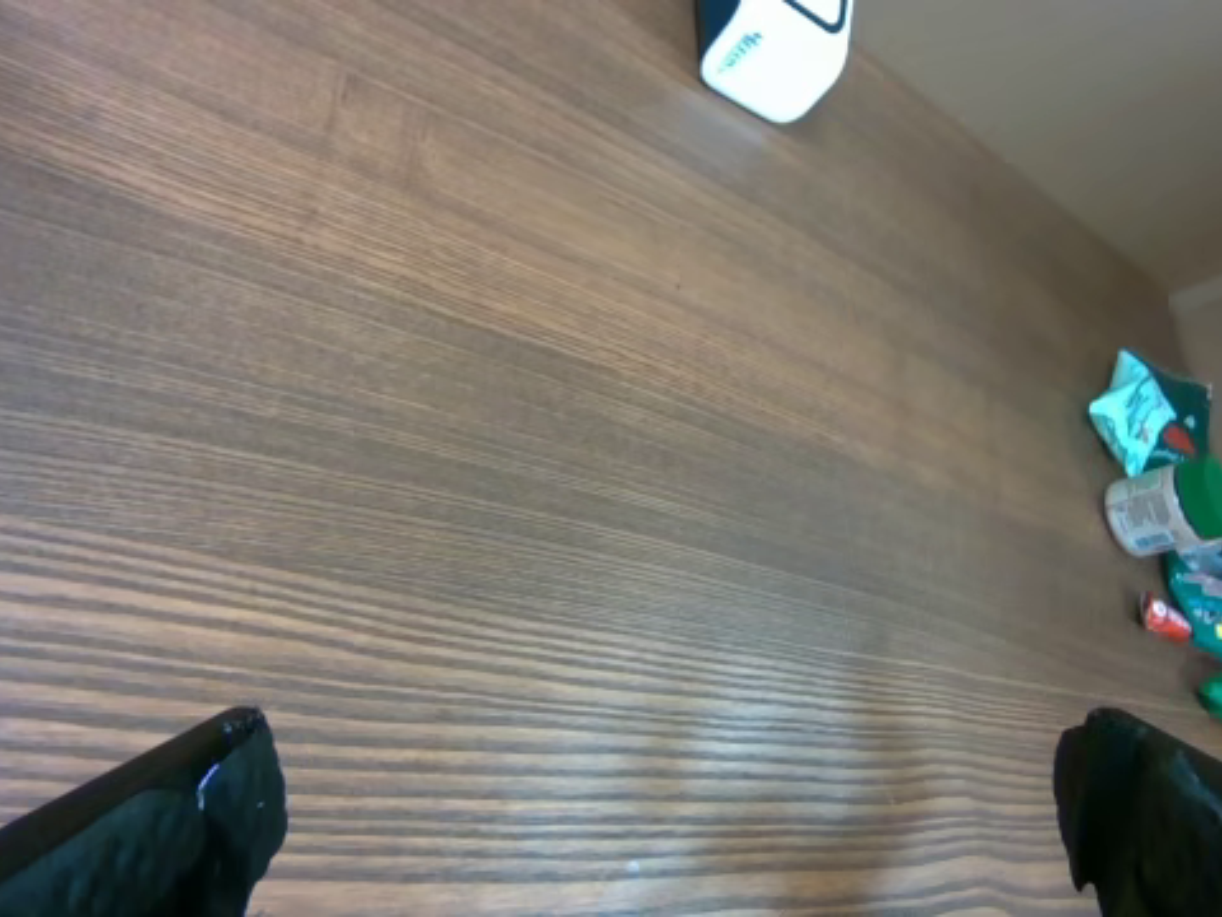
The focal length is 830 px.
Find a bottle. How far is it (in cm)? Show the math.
Location: (1174, 510)
Edge pixels: (1161, 470), (1185, 548)
Size in the image = √((1185 - 1161)² + (548 - 470)²) = 82 px
Actual size ≈ 6.5 cm
Distance = focal length × actual size / size in the image = 830 × 6.5 / 82 = 65.8 cm
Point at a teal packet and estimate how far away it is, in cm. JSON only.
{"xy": [1151, 411], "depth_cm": 76.0}
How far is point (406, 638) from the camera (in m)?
0.297
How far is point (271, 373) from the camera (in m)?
0.297
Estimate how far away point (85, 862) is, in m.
0.066
